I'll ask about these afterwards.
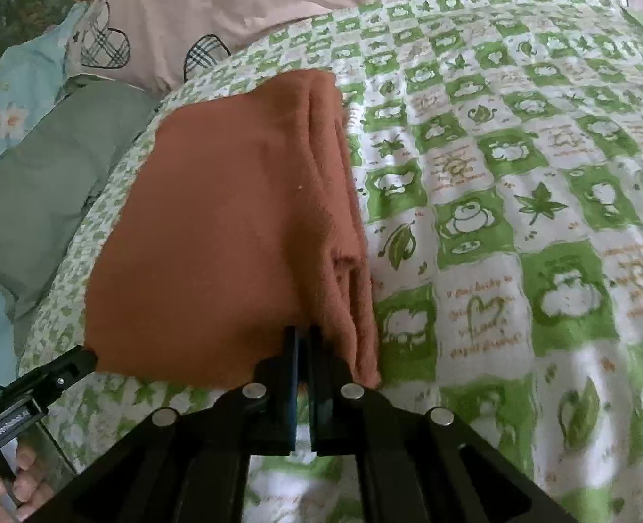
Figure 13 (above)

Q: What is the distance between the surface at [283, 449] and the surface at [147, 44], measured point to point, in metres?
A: Looks like 0.687 m.
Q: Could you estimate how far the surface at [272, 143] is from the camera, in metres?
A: Its depth is about 0.181 m.
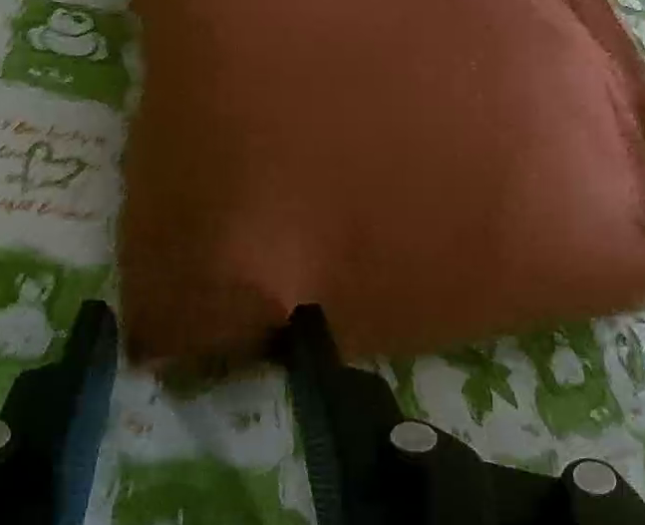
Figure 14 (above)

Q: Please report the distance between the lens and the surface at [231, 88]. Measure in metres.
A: The depth is 0.139 m.
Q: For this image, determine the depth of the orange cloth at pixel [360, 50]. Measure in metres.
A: I'd estimate 0.159 m.
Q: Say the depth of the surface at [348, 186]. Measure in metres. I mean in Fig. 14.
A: The surface at [348, 186] sits about 0.145 m away.
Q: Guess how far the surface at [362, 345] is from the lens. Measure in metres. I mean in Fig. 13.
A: Maybe 0.121 m.
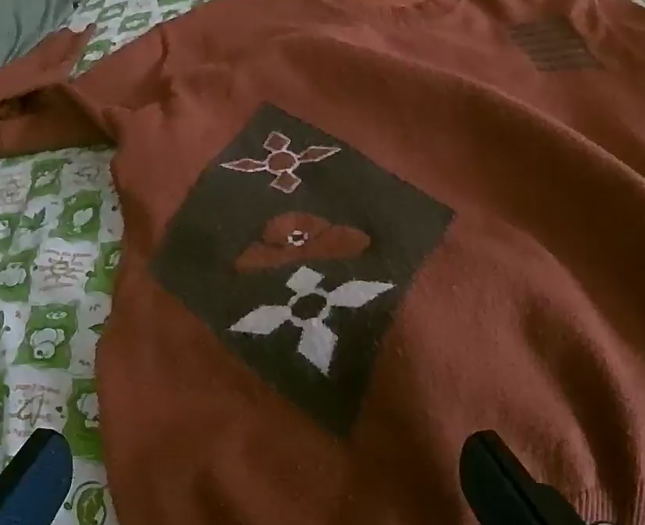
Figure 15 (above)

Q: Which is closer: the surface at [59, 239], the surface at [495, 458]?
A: The surface at [495, 458] is nearer the lens.
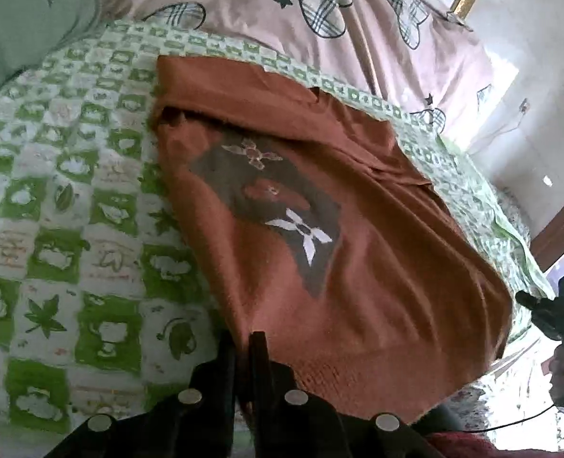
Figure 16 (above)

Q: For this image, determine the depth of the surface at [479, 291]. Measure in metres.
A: Roughly 0.306 m from the viewpoint.
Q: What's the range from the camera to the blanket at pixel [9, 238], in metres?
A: Somewhere near 0.136 m.
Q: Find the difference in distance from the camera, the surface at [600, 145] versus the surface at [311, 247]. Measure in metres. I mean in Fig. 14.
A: Just about 0.069 m.
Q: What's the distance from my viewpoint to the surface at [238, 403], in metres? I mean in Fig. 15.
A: Close to 0.195 m.
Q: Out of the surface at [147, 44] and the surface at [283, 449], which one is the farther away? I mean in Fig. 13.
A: Looks like the surface at [147, 44].
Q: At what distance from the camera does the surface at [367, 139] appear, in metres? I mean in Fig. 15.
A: I'd say 0.308 m.
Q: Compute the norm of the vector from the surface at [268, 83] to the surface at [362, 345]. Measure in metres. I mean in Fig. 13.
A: Approximately 0.265 m.
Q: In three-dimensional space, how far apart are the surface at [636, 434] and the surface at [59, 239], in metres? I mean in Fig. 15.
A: My estimate is 0.348 m.
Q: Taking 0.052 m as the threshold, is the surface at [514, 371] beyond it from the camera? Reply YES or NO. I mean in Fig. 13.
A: YES
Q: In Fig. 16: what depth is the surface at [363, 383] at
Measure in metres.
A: Maybe 0.189 m.
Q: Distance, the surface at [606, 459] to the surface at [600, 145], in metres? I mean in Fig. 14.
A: 0.108 m
